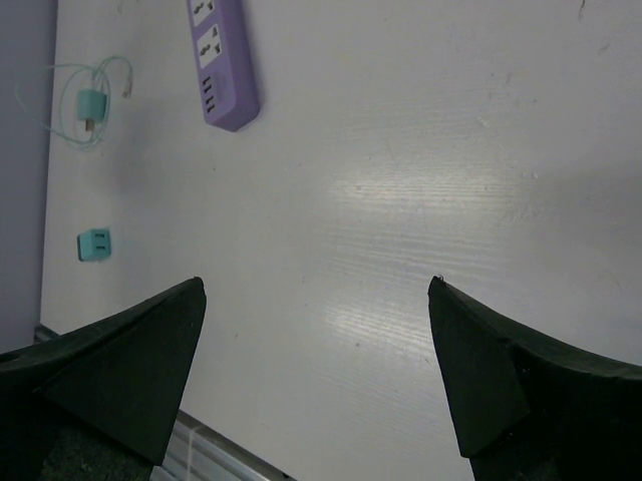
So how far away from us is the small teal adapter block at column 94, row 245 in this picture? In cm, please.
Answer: Roughly 55.8 cm
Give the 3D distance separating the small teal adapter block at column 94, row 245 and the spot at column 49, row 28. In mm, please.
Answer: Roughly 470 mm
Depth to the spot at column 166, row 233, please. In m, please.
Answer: Roughly 0.484 m
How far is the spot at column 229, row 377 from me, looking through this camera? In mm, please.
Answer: Roughly 408 mm
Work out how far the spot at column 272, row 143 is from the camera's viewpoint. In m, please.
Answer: Roughly 0.377 m
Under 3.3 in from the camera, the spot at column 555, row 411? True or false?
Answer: True
